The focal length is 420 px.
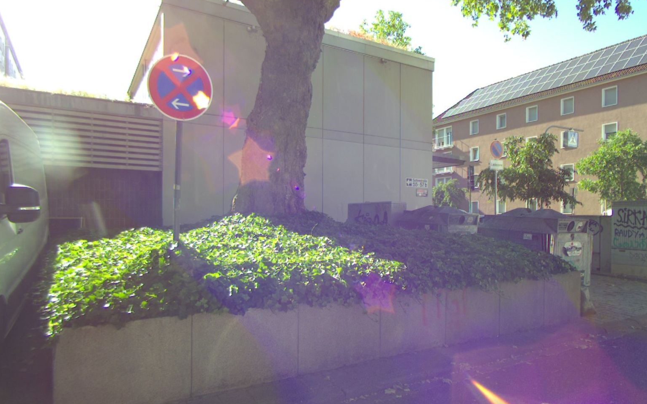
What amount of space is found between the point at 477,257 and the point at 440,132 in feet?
151

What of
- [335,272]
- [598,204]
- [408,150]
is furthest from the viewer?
[598,204]

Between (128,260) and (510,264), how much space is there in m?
4.78

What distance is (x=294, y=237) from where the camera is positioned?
5.56 m

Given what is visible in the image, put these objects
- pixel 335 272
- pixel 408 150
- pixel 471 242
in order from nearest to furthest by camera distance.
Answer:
1. pixel 335 272
2. pixel 471 242
3. pixel 408 150

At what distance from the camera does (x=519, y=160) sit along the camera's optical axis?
783 inches

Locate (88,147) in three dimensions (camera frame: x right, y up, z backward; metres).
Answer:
(-5.89, 1.32, -10.53)

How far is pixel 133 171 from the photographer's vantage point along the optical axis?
11741 mm

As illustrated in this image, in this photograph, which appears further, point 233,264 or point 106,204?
point 106,204

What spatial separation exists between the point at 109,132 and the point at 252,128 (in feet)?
16.4

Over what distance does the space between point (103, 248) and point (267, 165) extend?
3473 mm

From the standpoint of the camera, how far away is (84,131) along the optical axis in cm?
1045

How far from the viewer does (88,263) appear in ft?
13.7

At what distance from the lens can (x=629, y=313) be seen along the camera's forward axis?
6.62m

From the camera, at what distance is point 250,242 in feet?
17.2

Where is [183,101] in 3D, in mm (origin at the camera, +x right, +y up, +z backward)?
(-1358, 938, -4074)

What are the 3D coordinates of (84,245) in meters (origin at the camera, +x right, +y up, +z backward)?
(-2.91, -0.52, -5.08)

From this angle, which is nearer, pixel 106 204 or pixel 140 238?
pixel 140 238

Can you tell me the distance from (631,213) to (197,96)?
11.1m

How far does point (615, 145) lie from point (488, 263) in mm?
24711

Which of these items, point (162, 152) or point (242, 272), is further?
point (162, 152)

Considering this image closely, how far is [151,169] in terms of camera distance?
11.8 m

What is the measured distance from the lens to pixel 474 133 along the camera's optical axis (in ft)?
146
